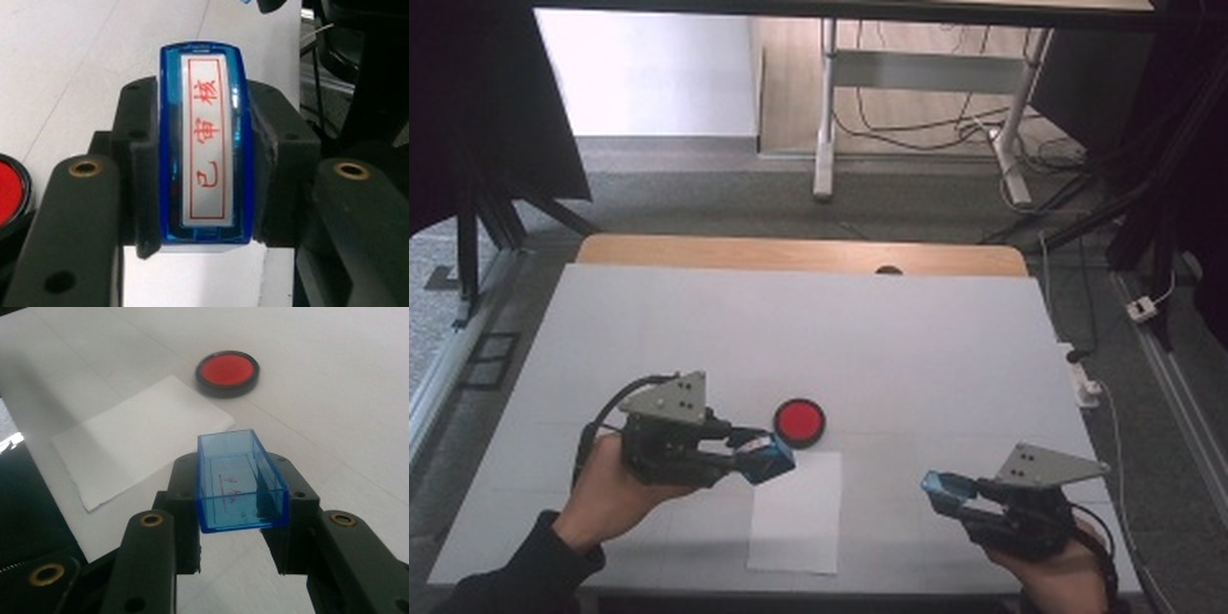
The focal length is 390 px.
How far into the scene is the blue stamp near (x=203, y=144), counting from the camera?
It's roughly 9.9cm from the lens.
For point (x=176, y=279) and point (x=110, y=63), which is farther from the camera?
Point (x=110, y=63) is the more distant one.
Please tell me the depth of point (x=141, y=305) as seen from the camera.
It's 22.8cm away.
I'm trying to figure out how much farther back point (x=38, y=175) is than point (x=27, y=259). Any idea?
My estimate is 20.9cm.
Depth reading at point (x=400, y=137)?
Estimated at 97.7cm.
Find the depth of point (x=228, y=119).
Estimated at 10.1cm.
